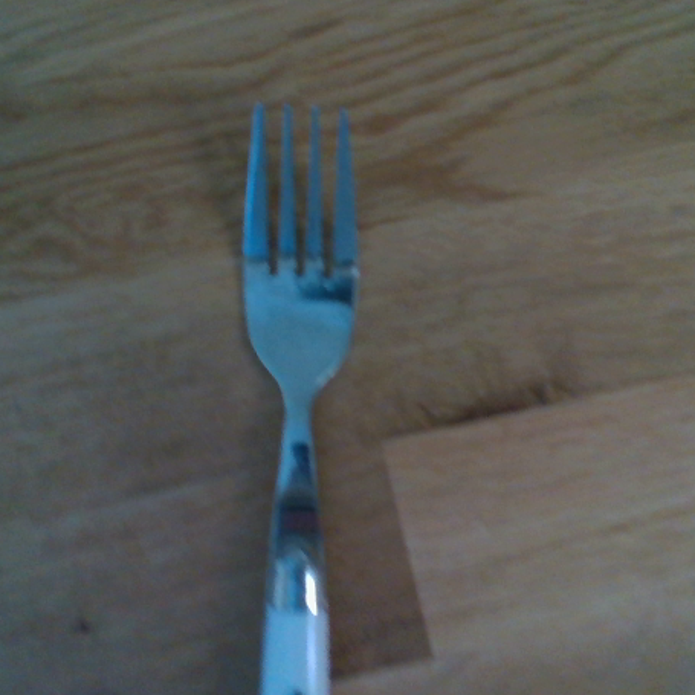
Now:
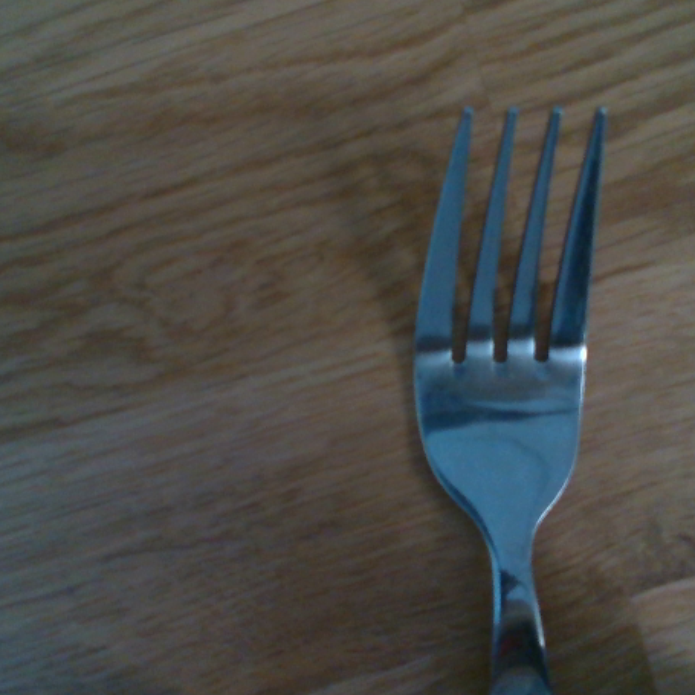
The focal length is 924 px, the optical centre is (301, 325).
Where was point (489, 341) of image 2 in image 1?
[293, 261]
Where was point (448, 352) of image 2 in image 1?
[266, 267]
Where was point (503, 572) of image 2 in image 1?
[289, 413]
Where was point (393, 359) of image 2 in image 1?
[232, 271]
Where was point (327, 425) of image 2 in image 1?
[186, 311]
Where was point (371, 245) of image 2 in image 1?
[224, 193]
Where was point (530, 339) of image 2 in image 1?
[320, 262]
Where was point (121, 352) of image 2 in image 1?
[55, 254]
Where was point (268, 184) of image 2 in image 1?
[157, 148]
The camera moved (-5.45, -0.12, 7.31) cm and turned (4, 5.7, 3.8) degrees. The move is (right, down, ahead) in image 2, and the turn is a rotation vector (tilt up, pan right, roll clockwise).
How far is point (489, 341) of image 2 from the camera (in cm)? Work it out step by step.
In image 1: (293, 261)
Lens distortion: small
Without the rotation = (293, 261) rotated by (-4, -5.7, -3.8) degrees = (199, 329)
Shift in x = 199 - 489 = -290 px
Pixels from centre = 199 - 301 = -102 px
Depth = (focal length * move right - pixels from centre * move ahead) / shift = (924 * (-5.45) - (-102) * 7.31) / (-290) = (-5035.8 - (-745.62)) / (-290) = -4290.18 / (-290) = 14.8 cm
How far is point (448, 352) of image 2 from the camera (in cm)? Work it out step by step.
In image 1: (266, 267)
Lens distortion: small
Without the rotation = (266, 267) rotated by (-4, -5.7, -3.8) degrees = (172, 337)
Shift in x = 172 - 448 = -276 px
Pixels from centre = 172 - 301 = -129 px
Depth = (focal length * move right - pixels from centre * move ahead) / shift = (924 * (-5.45) - (-129) * 7.31) / (-276) = (-5035.8 - (-942.99)) / (-276) = -4092.81 / (-276) = 14.8 cm
